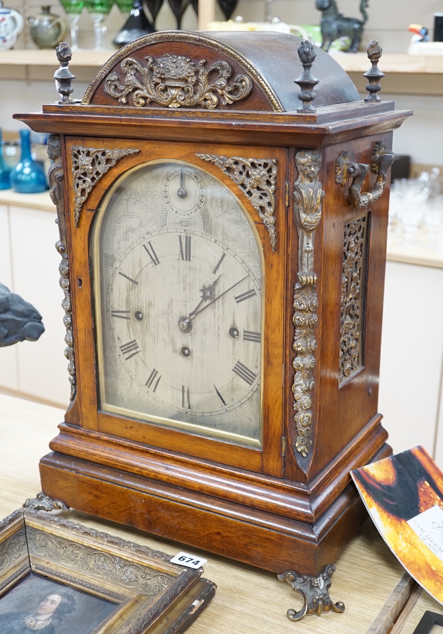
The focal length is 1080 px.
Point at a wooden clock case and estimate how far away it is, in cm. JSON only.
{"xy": [346, 419], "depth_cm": 124.4}
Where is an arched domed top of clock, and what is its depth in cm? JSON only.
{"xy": [215, 73], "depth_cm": 110.2}
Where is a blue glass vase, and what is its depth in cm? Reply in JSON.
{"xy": [28, 170], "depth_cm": 302.8}
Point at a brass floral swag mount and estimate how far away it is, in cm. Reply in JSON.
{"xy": [304, 291], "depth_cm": 111.5}
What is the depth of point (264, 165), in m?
1.10
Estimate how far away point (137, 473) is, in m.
1.24
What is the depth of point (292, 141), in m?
1.07
